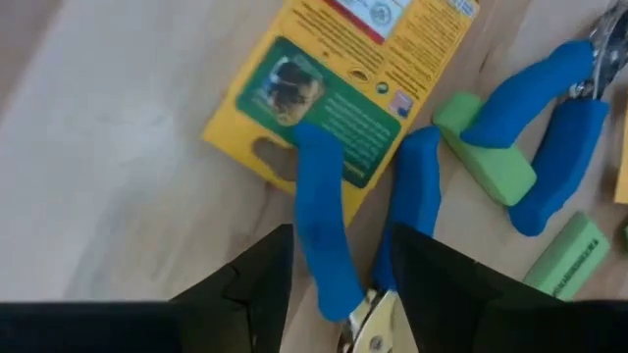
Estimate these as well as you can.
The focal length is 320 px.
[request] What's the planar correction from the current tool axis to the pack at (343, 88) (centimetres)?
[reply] The alignment correction needed for the pack at (343, 88) in the gripper's own frame is 0.1 cm to the right and 4.6 cm up.
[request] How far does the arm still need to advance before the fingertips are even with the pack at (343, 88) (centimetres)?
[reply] In the pointing direction, the distance still to close between the jaws and the pack at (343, 88) is 3.8 cm.
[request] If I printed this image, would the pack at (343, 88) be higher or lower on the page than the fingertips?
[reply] In the image, the pack at (343, 88) appears higher than the fingertips.
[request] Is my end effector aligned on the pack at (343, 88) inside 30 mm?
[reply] no
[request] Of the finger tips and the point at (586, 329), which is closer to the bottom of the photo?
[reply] The point at (586, 329) is nearer the bottom of the photo than the finger tips.
